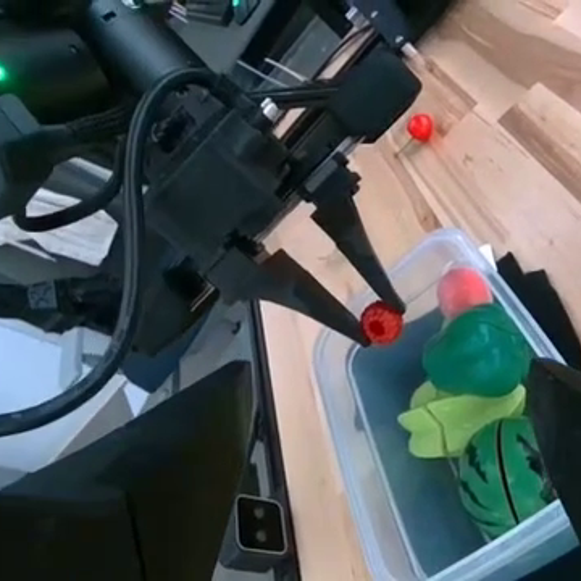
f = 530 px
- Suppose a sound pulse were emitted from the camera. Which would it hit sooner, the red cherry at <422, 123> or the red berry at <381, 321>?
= the red berry
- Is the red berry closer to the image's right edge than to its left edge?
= yes
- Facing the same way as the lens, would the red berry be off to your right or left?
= right
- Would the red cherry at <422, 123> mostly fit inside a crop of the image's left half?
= no
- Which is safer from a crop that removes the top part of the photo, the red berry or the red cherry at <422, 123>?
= the red berry
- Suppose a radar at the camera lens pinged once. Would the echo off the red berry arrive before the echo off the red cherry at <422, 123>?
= yes
